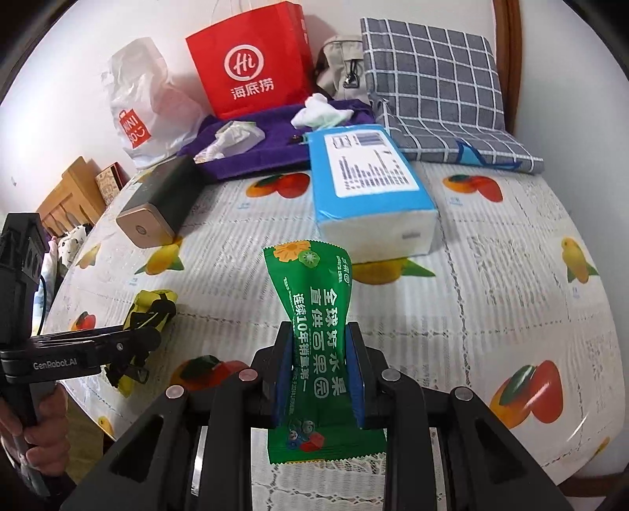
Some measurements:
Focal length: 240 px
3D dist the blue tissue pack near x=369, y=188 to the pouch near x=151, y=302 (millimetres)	200
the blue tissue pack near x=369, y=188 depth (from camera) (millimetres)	170
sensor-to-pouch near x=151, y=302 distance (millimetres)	168
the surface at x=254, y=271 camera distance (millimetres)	216
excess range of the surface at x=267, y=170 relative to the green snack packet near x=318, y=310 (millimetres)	198
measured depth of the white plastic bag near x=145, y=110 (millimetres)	326
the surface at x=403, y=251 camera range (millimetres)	193
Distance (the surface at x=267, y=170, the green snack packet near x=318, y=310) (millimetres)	263
